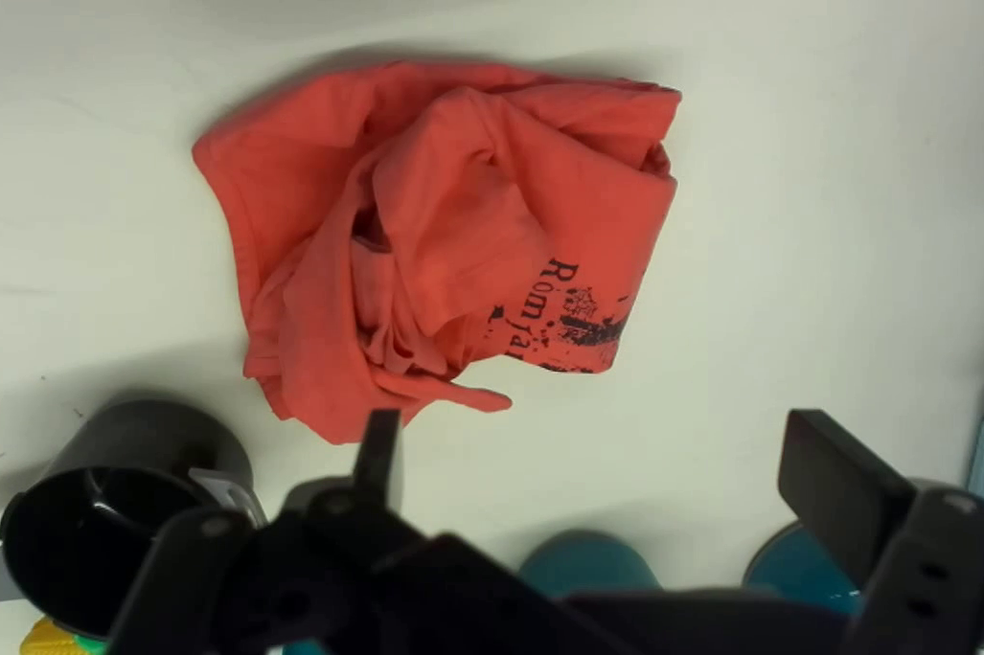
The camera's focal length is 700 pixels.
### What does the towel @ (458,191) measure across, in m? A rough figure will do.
0.23 metres

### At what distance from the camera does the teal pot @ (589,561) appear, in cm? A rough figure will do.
Maybe 47 centimetres.

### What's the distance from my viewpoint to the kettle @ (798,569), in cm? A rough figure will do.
It's roughly 51 centimetres from the lens.

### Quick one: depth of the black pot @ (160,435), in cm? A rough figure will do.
Roughly 37 centimetres.

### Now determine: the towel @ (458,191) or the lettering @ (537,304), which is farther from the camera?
It would be the lettering.

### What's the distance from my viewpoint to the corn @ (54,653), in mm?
It's roughly 417 millimetres from the lens.

